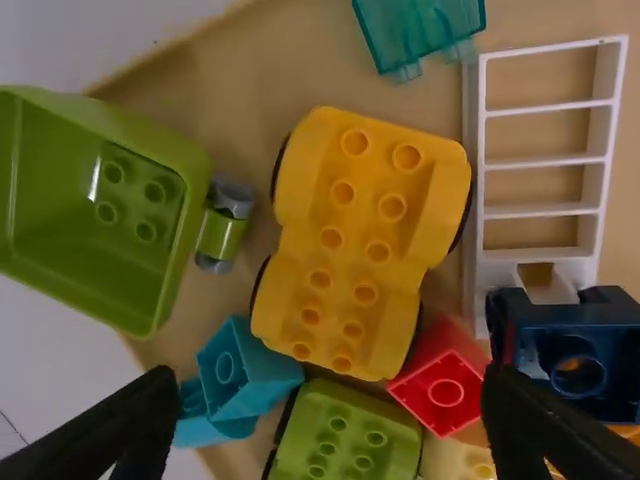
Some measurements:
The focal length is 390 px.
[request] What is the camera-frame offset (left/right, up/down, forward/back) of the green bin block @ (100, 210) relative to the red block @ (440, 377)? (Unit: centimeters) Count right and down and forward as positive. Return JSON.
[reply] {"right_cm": -12.1, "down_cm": -6.0, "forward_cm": -0.4}
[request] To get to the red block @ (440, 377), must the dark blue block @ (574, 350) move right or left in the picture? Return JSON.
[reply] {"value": "left"}
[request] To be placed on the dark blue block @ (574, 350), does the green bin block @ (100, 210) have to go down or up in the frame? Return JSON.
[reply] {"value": "down"}
